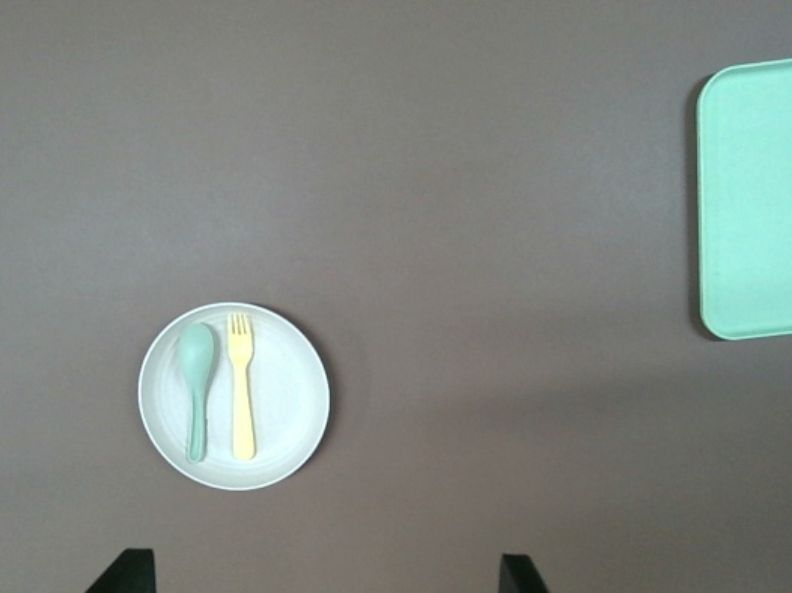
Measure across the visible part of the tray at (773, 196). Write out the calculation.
Actual span: about 26.7 cm
Edge pixels: (768, 62), (768, 336)
Apparent span = 336 - 62 = 274 px
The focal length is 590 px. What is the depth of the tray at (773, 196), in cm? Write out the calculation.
Depth = focal length * actual span / apparent span = 590 * 26.7 / 274 = 57.5 cm
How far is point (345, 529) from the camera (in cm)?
64.7
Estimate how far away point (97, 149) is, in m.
0.585
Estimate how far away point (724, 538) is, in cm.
64.1
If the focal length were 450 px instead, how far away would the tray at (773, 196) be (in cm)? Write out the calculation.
Depth = focal length * actual span / apparent span = 450 * 26.7 / 274 = 43.9 cm
